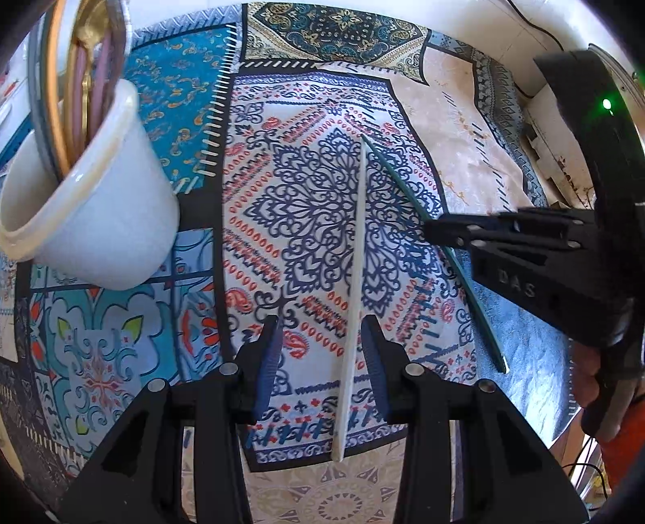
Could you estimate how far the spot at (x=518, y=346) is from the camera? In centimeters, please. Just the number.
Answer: 16.6
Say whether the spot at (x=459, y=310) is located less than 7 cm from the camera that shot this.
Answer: nope
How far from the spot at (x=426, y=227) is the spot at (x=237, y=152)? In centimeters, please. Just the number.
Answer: 14.3
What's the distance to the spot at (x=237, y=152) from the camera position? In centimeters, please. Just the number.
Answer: 16.0
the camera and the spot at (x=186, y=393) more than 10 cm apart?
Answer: nope
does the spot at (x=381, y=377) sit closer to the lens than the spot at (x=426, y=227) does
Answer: yep
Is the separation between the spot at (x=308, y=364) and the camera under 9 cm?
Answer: nope
